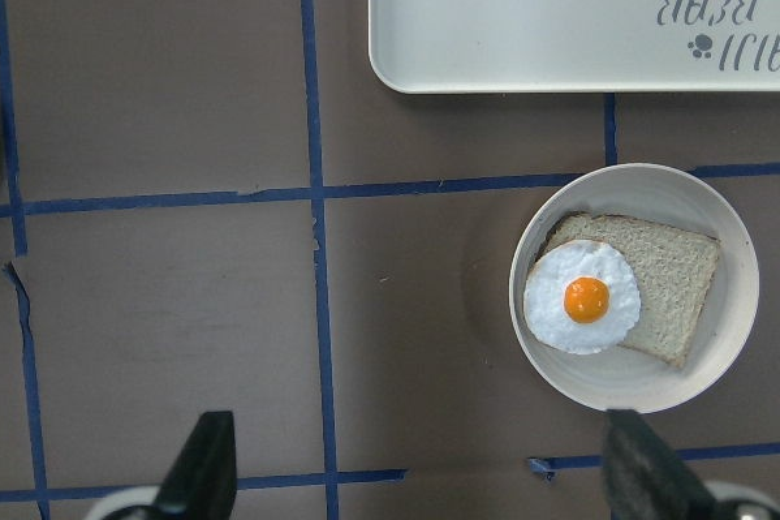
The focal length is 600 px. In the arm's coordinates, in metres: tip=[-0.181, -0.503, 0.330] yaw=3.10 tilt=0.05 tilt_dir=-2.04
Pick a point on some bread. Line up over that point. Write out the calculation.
Bread: at (673, 262)
Going straight down, the gripper lands at: (373, 254)
Error right in the picture: about 0.238 m
Error up in the picture: about -0.005 m
Picture right, in the arm's axes = (cos(yaw), sin(yaw)) = (cos(3.10), sin(3.10)) = (-0.999, 0.042)
Picture up, in the arm's axes = (-sin(yaw), cos(yaw)) = (-0.042, -0.999)
Move = error right * picture right + error up * picture up = 0.238 * (-0.999, 0.042) + (-0.005) * (-0.042, -0.999) = (-0.238, 0.015) m
New position = tip + move = (-0.181, -0.503) + (-0.238, 0.015) = (-0.419, -0.488) m
Distance to move = sqrt((-0.238)^2 + 0.015^2) = 0.238 m
Lined up already (within 0.02 m)? 0.238 >= 0.02, so no
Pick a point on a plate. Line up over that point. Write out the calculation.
Plate: at (616, 377)
Going straight down, the gripper lands at: (373, 254)
Error right in the picture: about 0.198 m
Error up in the picture: about -0.102 m
Picture right, in the arm's axes = (cos(yaw), sin(yaw)) = (cos(3.10), sin(3.10)) = (-0.999, 0.042)
Picture up, in the arm's axes = (-sin(yaw), cos(yaw)) = (-0.042, -0.999)
Move = error right * picture right + error up * picture up = 0.198 * (-0.999, 0.042) + (-0.102) * (-0.042, -0.999) = (-0.194, 0.110) m
New position = tip + move = (-0.181, -0.503) + (-0.194, 0.110) = (-0.375, -0.393) m
Distance to move = sqrt((-0.194)^2 + 0.110^2) = 0.223 m
Lined up already (within 0.02 m)? 0.223 >= 0.02, so no
